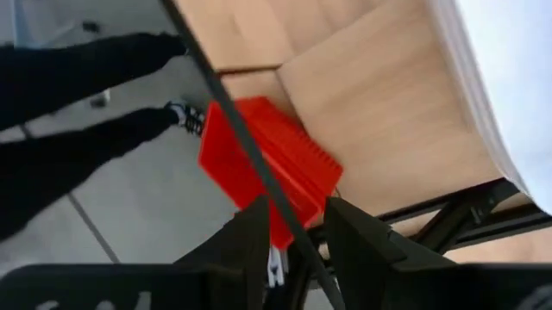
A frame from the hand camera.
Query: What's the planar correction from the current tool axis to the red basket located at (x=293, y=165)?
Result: 0.7 centimeters to the right; 4.3 centimeters down.
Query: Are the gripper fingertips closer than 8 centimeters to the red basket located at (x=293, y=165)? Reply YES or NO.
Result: NO.
